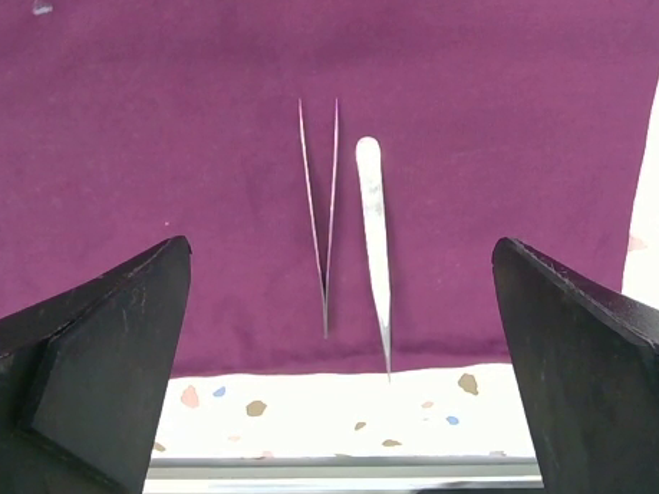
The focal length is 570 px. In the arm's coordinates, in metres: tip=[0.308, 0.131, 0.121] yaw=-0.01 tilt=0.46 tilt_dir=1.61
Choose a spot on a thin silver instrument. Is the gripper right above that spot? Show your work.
Thin silver instrument: at (368, 147)
Where the gripper would land: (349, 123)
Offset right in the picture ≈ 0.008 m
Offset up in the picture ≈ -0.011 m
Picture right, in the arm's axes = (cos(yaw), sin(yaw)) = (cos(-0.01), sin(-0.01)) = (1.000, -0.010)
Picture up, in the arm's axes = (-sin(yaw), cos(yaw)) = (0.010, 1.000)
Move = offset right * picture right + offset up * picture up = 0.008 * (1.000, -0.010) + (-0.011) * (0.010, 1.000) = (0.008, -0.011) m
Target = tip + move = (0.308, 0.131) + (0.008, -0.011) = (0.316, 0.120) m
Length of the move = sqrt(0.008^2 + (-0.011)^2) = 0.014 m
Lined up (within 0.02 m)? 0.014 < 0.02, so yes
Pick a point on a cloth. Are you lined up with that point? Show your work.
Cloth: at (112, 9)
Where the gripper would land: (349, 123)
Offset right in the picture ≈ -0.096 m
Offset up in the picture ≈ 0.050 m
Picture right, in the arm's axes = (cos(yaw), sin(yaw)) = (cos(-0.01), sin(-0.01)) = (1.000, -0.010)
Picture up, in the arm's axes = (-sin(yaw), cos(yaw)) = (0.010, 1.000)
Move = offset right * picture right + offset up * picture up = -0.096 * (1.000, -0.010) + 0.050 * (0.010, 1.000) = (-0.096, 0.051) m
Target = tip + move = (0.308, 0.131) + (-0.096, 0.051) = (0.212, 0.182) m
Length of the move = sqrt((-0.096)^2 + 0.051^2) = 0.109 m
Lined up (within 0.02 m)? 0.109 >= 0.02, so no
